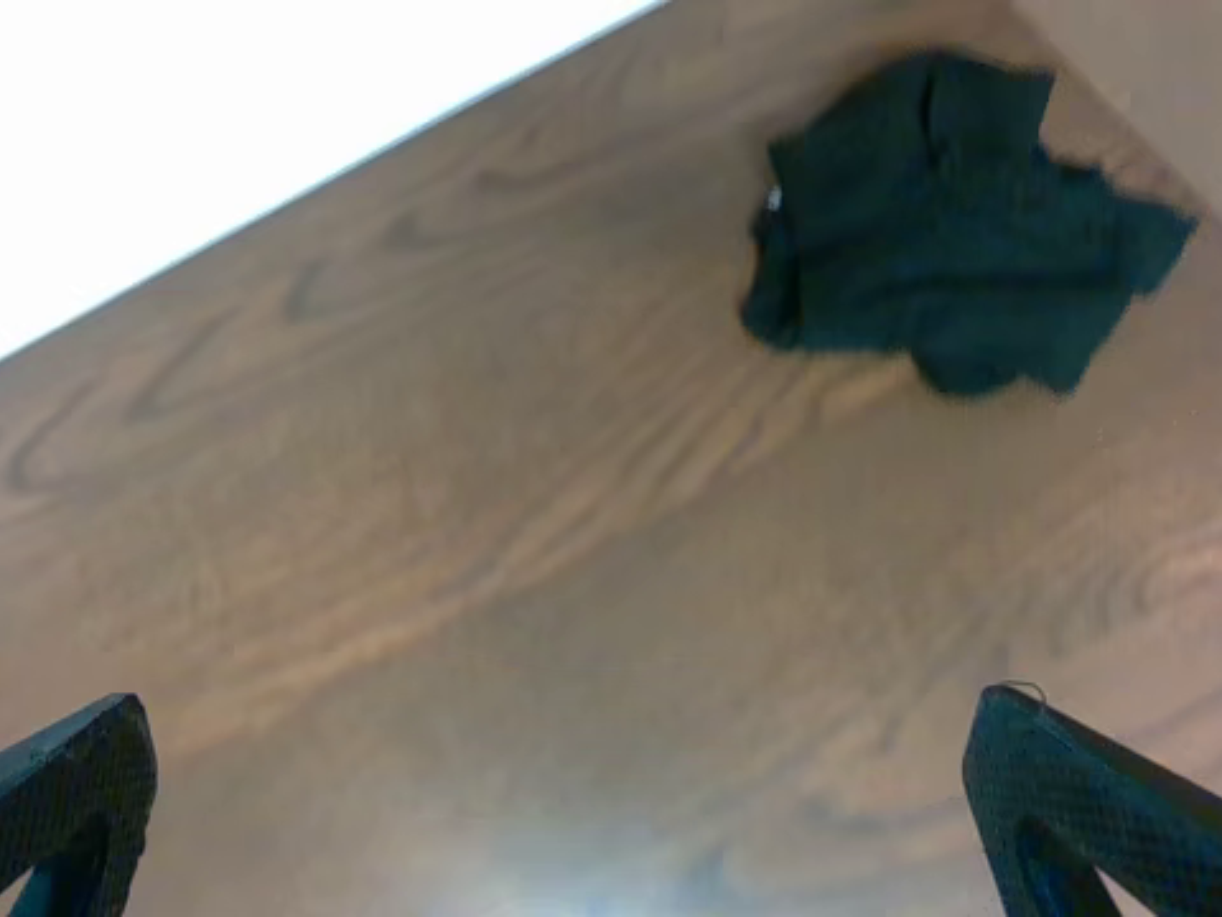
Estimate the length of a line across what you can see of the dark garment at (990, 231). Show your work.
Physical span: about 21.8 cm
Edges: (778, 178), (1163, 274)
Apparent span = sqrt((1163 - 778)^2 + (274 - 178)^2) = 397 px
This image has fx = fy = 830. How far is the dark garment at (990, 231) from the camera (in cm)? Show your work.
Depth = focal length * physical span / apparent span = 830 * 21.8 / 397 = 45.6 cm
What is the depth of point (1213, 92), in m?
0.474
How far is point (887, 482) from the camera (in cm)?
49.7
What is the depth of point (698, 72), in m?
0.604
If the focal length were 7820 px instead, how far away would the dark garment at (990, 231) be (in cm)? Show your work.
Depth = focal length * physical span / apparent span = 7820 * 21.8 / 397 = 429.4 cm
